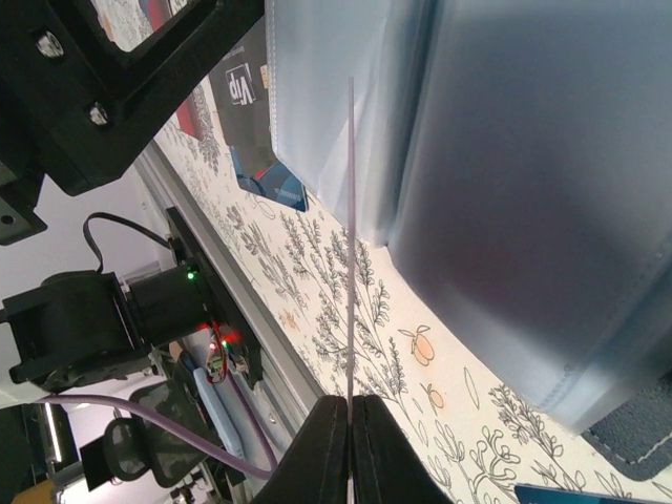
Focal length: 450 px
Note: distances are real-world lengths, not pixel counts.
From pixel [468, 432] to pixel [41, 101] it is 6.5 inches.
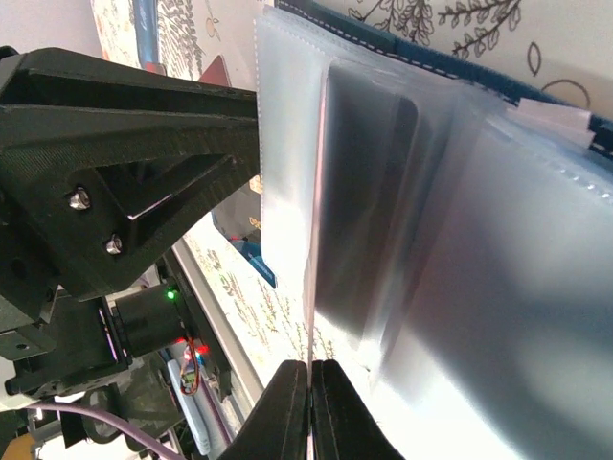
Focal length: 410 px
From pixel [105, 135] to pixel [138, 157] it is 0.4 inches.
